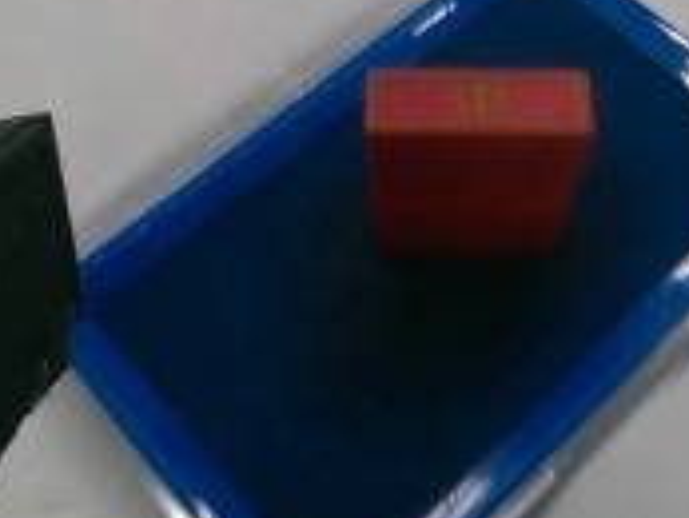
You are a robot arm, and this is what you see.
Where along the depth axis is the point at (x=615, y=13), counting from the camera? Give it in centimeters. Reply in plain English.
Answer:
The point at (x=615, y=13) is at a depth of 17.5 cm.
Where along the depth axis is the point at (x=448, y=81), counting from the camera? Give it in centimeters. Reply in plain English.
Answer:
The point at (x=448, y=81) is at a depth of 12.3 cm.
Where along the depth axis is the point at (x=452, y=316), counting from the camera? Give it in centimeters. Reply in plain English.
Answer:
The point at (x=452, y=316) is at a depth of 15.3 cm.
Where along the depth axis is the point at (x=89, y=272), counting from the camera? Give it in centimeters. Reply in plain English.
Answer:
The point at (x=89, y=272) is at a depth of 15.8 cm.
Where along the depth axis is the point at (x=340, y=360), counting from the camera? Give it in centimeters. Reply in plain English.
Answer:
The point at (x=340, y=360) is at a depth of 15.2 cm.
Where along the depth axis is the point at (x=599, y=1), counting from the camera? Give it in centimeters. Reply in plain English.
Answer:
The point at (x=599, y=1) is at a depth of 17.7 cm.
